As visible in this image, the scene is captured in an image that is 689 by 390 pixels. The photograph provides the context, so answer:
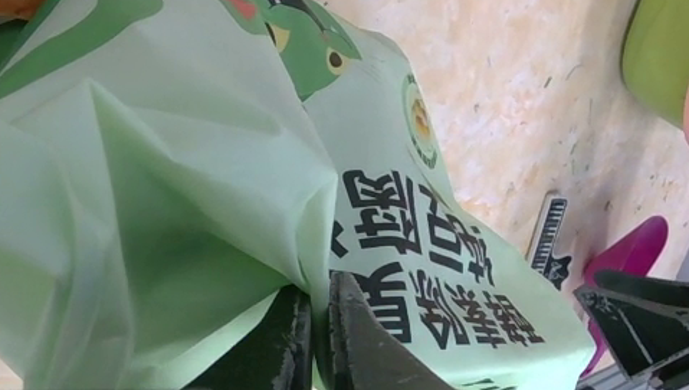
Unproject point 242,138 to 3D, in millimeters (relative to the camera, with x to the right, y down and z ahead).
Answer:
(-23, -12, 139)

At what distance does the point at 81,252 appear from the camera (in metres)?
0.12

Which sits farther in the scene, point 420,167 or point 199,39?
point 420,167

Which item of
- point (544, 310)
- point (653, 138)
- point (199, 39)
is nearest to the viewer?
point (199, 39)

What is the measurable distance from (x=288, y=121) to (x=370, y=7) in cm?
20.4

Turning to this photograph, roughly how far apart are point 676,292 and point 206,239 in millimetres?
491

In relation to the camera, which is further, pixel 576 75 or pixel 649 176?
pixel 649 176

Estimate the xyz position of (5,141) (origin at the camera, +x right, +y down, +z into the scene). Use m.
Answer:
(-0.069, -0.011, 0.123)

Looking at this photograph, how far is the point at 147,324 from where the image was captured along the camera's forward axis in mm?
134

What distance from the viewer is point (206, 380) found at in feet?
0.28

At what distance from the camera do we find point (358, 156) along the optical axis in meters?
0.19

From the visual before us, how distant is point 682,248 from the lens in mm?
804

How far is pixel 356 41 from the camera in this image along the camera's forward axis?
0.754 feet

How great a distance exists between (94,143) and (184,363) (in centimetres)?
5.1

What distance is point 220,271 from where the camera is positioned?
142mm

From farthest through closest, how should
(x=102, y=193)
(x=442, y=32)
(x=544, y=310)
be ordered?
(x=442, y=32) → (x=544, y=310) → (x=102, y=193)

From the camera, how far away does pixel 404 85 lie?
0.24 m

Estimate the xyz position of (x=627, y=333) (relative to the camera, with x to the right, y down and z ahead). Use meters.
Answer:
(0.222, 0.109, 0.493)

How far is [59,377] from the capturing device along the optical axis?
4.95 inches

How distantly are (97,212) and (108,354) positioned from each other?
0.100 feet

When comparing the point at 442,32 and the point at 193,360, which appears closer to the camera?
the point at 193,360

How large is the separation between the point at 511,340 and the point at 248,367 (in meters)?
0.12

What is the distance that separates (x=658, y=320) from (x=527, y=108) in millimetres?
192
